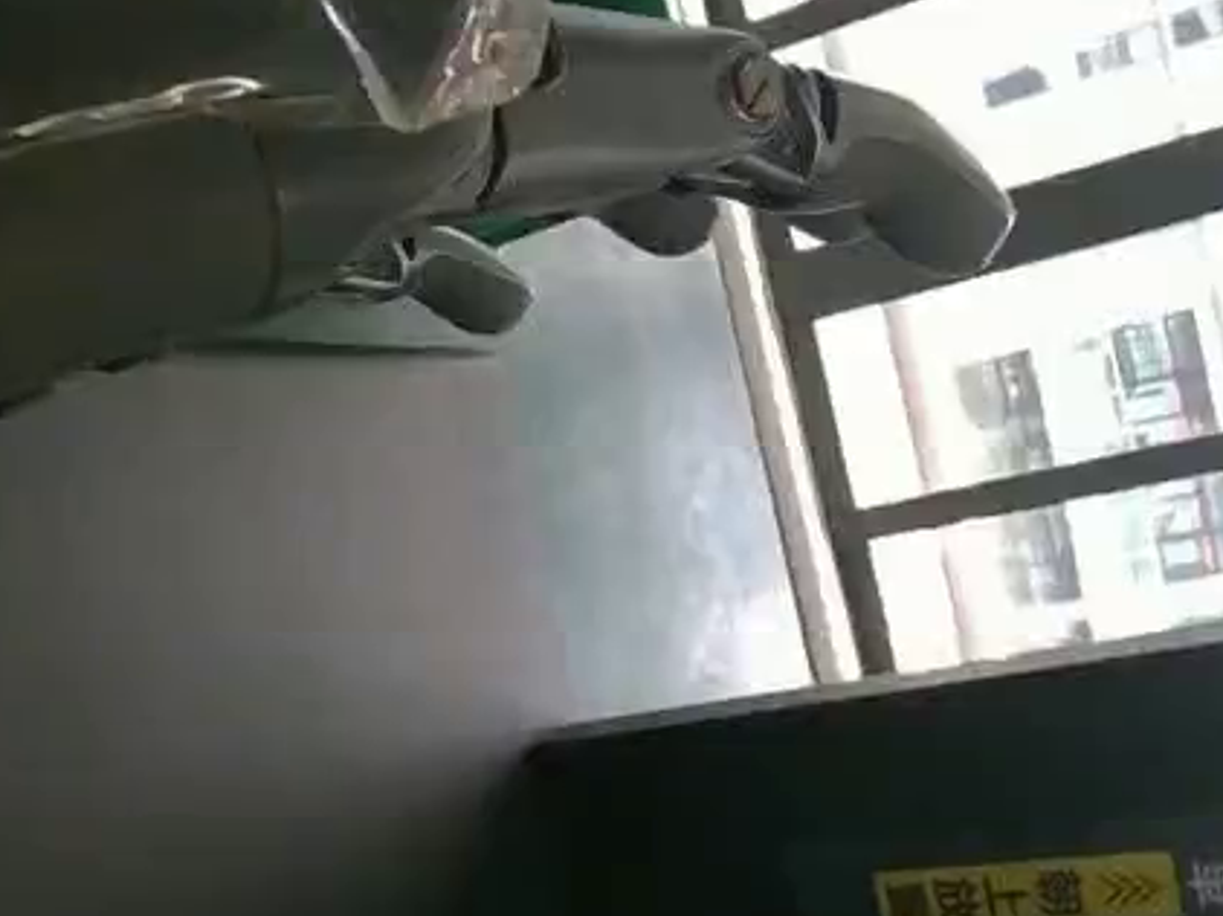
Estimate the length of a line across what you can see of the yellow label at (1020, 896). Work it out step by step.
Real span ≈ 8.6 cm
Edges: (878, 906), (1179, 886)
Apparent span = sqrt((1179 - 878)^2 + (906 - 886)^2) = 302 px
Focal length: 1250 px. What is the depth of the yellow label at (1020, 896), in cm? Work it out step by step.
Distance = focal length * real span / apparent span = 1250 * 8.6 / 302 = 35.6 cm
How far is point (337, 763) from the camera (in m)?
0.336
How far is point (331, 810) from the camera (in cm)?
32.9
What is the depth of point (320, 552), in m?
0.350
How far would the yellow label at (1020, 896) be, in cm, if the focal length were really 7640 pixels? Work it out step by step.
Distance = focal length * real span / apparent span = 7640 * 8.6 / 302 = 217.6 cm
